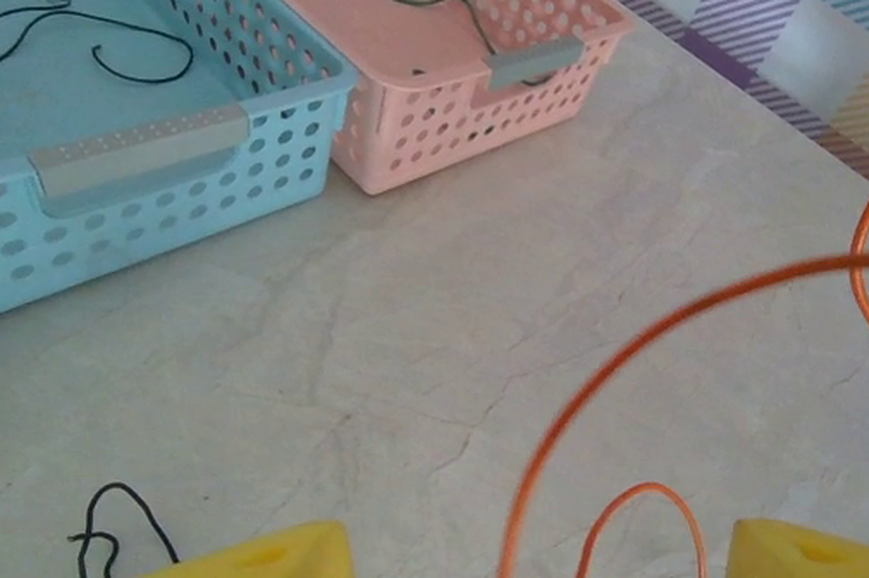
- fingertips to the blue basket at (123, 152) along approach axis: 7.1 inches.
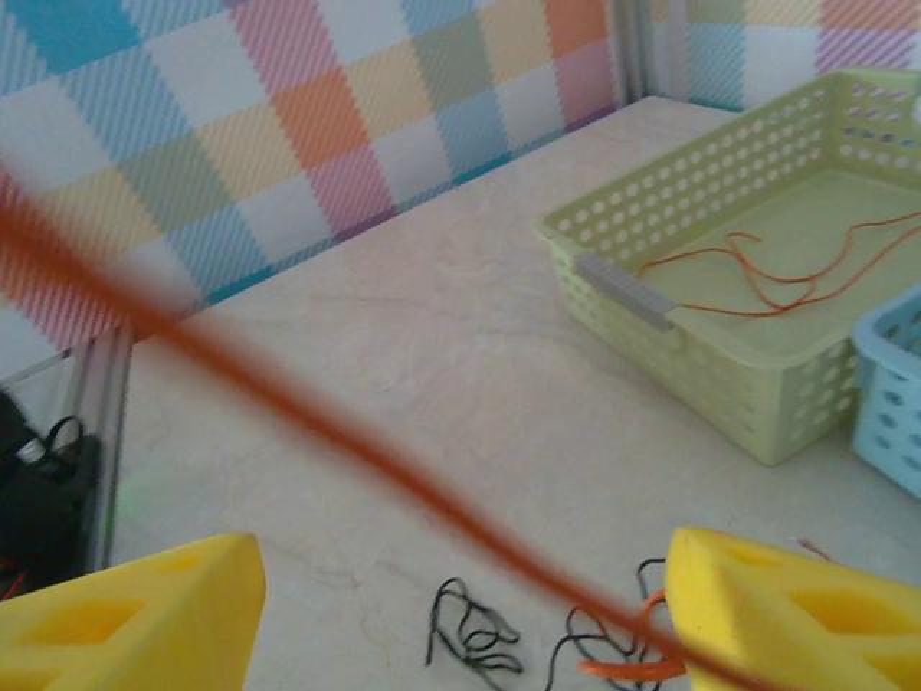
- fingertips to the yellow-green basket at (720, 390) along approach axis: 7.2 inches.
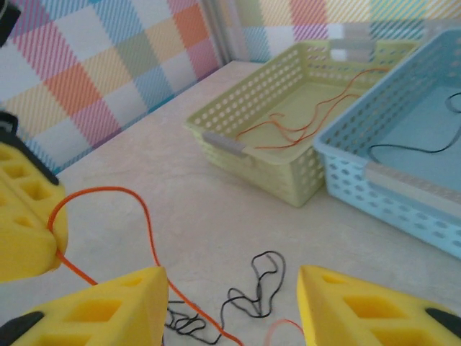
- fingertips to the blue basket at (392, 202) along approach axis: 6.0 inches.
